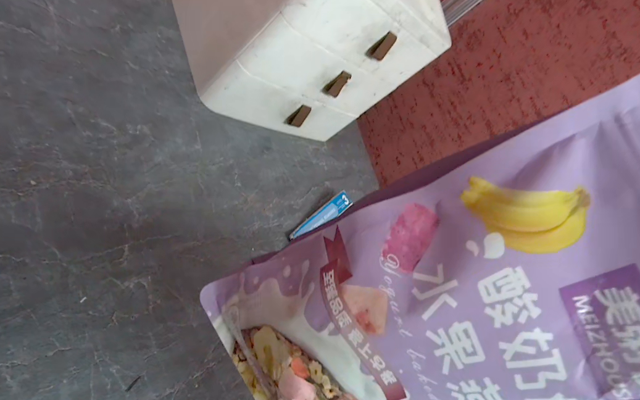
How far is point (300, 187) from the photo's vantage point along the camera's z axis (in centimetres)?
61.7

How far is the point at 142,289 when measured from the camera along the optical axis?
0.369m

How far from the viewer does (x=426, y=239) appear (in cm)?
15.9

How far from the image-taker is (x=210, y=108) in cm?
53.9

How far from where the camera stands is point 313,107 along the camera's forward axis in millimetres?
609

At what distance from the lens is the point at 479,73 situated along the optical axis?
0.780m

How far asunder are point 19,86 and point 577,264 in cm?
42.7

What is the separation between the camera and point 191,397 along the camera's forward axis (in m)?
0.359

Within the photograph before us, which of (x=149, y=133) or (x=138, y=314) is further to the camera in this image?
(x=149, y=133)

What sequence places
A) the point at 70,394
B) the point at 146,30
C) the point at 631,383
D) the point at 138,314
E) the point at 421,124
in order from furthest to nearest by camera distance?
the point at 421,124
the point at 146,30
the point at 138,314
the point at 70,394
the point at 631,383

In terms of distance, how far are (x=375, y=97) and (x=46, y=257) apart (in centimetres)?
48.0

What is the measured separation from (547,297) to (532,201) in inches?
1.22

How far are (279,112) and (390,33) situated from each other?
0.182 m

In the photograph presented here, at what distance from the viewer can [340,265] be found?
0.182 meters

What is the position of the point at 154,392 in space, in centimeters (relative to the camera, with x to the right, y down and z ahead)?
(-13.2, 14.5, 34.0)

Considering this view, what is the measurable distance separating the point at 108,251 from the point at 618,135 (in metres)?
0.364

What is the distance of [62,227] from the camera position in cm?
34.3

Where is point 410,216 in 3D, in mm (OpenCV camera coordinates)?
(36, 6, 164)

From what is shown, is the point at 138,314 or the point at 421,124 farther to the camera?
the point at 421,124

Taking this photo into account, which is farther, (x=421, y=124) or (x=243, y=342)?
(x=421, y=124)

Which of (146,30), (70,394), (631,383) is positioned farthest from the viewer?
(146,30)

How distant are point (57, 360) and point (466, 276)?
0.959ft

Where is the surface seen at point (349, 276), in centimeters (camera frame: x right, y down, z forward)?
(1.3, 3.0, 17.8)
